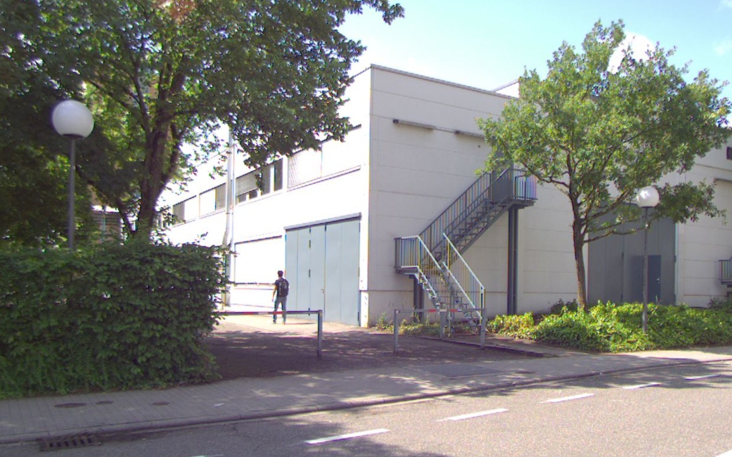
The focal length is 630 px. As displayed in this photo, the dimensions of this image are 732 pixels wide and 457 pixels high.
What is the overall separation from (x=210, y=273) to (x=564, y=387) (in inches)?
217

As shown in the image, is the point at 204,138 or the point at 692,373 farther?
the point at 204,138

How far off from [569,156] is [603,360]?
6.06 meters

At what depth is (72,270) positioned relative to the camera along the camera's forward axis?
838 centimetres

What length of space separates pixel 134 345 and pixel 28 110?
485 cm

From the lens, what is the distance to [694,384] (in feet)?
30.8

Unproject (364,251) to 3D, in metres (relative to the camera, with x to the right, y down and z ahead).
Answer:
(-0.06, 0.69, 19.35)

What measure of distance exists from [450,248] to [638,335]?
7.16m

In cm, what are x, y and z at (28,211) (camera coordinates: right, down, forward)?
(-689, -32, 1281)

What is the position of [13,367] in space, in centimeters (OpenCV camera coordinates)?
(-460, 175, 804)

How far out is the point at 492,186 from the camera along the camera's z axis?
22.2 meters

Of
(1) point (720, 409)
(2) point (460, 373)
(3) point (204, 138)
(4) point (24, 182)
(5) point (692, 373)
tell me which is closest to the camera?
(1) point (720, 409)

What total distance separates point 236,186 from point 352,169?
11.8 metres

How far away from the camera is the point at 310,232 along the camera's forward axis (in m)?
22.4

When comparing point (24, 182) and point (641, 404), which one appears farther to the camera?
point (24, 182)

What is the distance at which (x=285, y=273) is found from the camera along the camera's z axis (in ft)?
79.6

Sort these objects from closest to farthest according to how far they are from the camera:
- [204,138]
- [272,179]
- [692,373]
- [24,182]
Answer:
[692,373]
[24,182]
[204,138]
[272,179]

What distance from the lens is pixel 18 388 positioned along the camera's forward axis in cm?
796

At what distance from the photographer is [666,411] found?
733 centimetres

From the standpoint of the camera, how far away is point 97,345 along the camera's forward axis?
8.44m

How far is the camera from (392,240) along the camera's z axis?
19.8 metres

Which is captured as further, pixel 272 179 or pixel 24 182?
pixel 272 179

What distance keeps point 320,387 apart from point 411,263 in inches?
463
